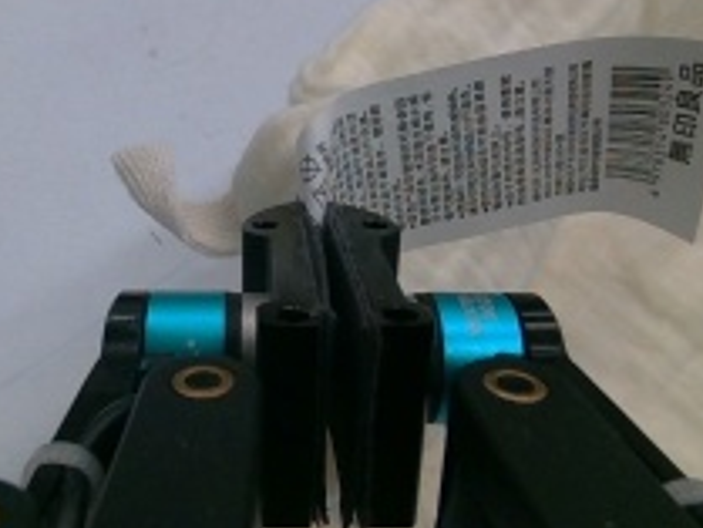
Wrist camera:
depth order the point at (x=472, y=351) vs the point at (x=664, y=159) - farther: point at (x=664, y=159)
depth order the white printed care tag near (x=519, y=139) vs the point at (x=109, y=159) - farther: point at (x=109, y=159)
depth order the point at (x=287, y=371) vs the point at (x=361, y=200) - farther: point at (x=361, y=200)
the point at (x=280, y=206) depth from viewpoint (inches): 4.5
Distance (the point at (x=109, y=159), the white printed care tag near (x=519, y=139)) (inches): 4.6
the point at (x=290, y=132) range from camera (inches): 5.1
the point at (x=280, y=206) to the point at (x=287, y=371) dist (inches): 1.6
